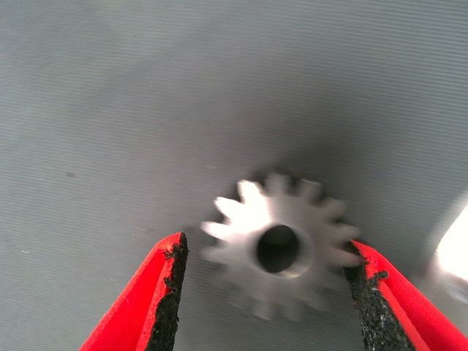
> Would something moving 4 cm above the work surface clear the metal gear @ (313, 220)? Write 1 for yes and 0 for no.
1
